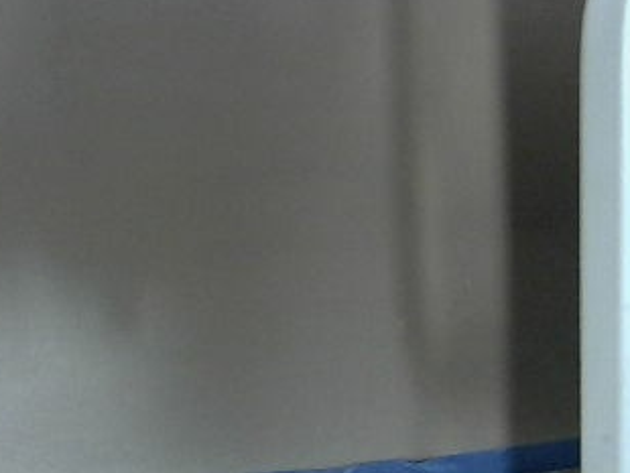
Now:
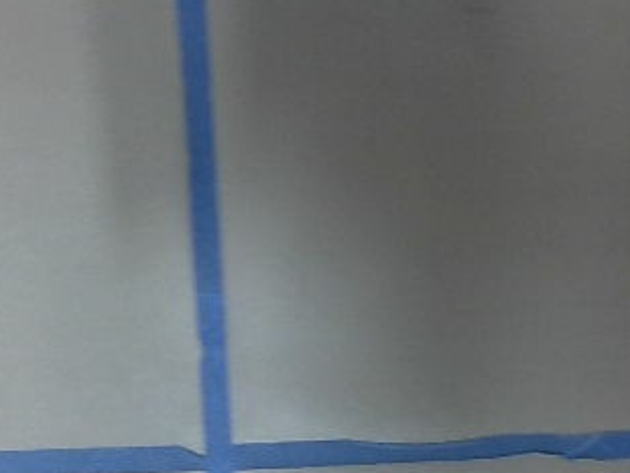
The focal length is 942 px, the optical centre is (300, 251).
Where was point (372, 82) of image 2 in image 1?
[46, 32]
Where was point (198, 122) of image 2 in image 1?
out of view
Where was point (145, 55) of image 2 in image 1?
out of view
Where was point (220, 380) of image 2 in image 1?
out of view
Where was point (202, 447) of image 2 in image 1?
out of view
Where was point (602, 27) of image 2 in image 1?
out of view
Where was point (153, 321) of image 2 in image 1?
out of view
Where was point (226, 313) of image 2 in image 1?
out of view
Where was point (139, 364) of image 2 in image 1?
out of view
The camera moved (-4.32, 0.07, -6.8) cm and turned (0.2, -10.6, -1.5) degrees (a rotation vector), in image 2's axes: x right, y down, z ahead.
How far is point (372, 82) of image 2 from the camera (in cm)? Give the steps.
Same point in image 1: (46, 32)
Lens distortion: small
Corrected for the turn = (46, 32) rotated by (-0.2, 10.6, 1.5) degrees = (232, 38)
Shift in x = 232 - 372 = -140 px
Pixels from centre = 232 - 300 = -68 px
Depth = (focal length × move right - pixels from centre × move ahead) / shift = (942 × (-4.32) - (-68) × (-6.8)) / (-140) = (-4069.44 - 462.4) / (-140) = -4531.84 / (-140) = 32.4 cm
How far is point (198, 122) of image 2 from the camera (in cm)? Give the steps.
Same point in image 1: out of view, so can't triangulate
Depth ≈ 32.2 cm
